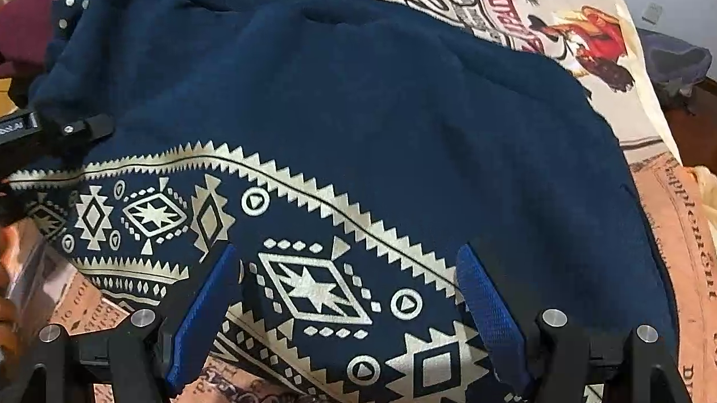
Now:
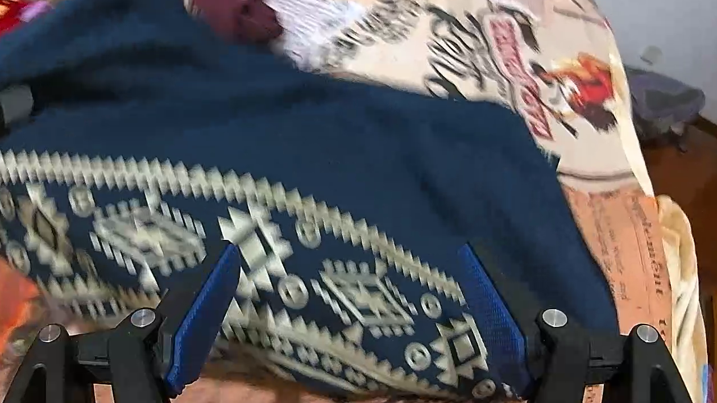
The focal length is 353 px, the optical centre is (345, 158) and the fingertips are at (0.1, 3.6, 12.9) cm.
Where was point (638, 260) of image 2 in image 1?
[683, 249]
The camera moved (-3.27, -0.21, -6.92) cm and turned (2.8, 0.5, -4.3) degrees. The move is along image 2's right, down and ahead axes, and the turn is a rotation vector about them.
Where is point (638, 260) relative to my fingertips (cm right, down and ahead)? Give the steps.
Same point in image 1: (683, 249)
Lens distortion: too large to triangulate
Estimated depth ≈ 20.5 cm
Right of the camera ≈ 24.1 cm
Down from the camera ≈ 8.4 cm
From the fingertips = (right, down, depth) - fingertips = (24.1, 8.4, 20.5) - (0.1, 3.6, 12.9) = (24.0, 4.8, 7.6) cm
Would the fingertips close on that exact spot? no
